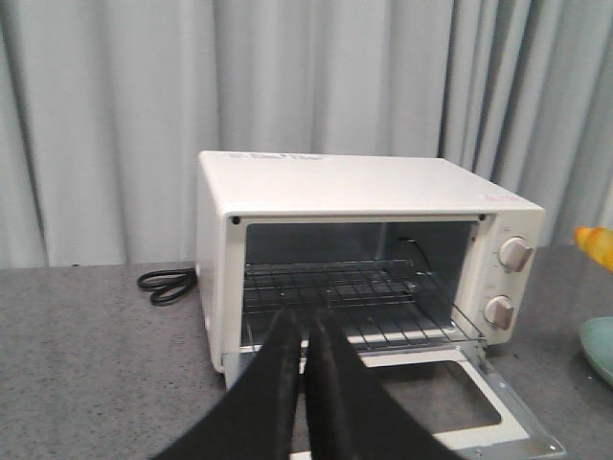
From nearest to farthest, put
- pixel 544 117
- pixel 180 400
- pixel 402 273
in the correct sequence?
pixel 180 400 < pixel 402 273 < pixel 544 117

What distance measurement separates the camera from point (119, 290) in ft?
2.114

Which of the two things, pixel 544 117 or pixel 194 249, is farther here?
pixel 544 117

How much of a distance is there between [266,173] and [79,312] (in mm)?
298

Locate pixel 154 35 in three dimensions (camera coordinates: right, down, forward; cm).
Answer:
(-20.0, -22.9, 62.3)

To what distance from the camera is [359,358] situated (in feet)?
0.293

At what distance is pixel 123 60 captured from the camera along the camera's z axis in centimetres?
62.6

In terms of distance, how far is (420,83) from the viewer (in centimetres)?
78.9

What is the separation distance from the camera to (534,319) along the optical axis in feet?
2.262

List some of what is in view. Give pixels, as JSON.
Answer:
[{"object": "black power cord", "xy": [168, 284]}, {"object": "oven", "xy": [364, 192]}]

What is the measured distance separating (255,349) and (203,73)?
1.235 ft

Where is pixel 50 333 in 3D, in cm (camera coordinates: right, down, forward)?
(-29.6, 14.1, 55.1)

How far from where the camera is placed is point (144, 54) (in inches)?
24.73

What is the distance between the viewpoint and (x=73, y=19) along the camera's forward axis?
1.897ft

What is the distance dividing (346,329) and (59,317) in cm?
34.7

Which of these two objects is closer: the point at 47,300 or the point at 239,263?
the point at 239,263

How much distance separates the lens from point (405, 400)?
507 millimetres

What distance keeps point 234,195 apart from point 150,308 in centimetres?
25.4
